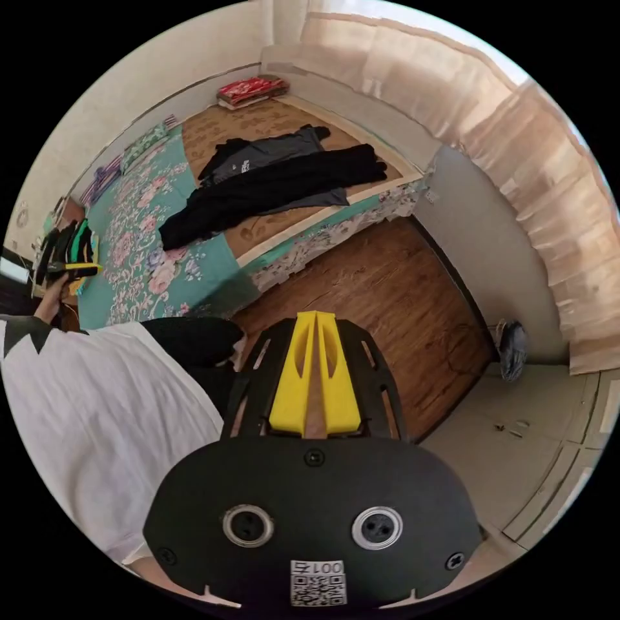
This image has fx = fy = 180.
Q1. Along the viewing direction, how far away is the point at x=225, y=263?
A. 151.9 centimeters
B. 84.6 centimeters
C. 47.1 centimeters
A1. B

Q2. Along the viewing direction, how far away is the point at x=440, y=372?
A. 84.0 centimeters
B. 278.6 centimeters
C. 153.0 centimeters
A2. C

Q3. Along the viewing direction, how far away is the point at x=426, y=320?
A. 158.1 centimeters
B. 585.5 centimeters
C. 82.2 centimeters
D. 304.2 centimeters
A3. A

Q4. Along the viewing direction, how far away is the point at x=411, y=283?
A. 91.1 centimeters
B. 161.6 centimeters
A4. B

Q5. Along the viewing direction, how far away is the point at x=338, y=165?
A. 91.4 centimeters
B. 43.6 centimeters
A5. A

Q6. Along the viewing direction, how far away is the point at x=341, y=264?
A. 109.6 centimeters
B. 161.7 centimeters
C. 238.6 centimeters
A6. B

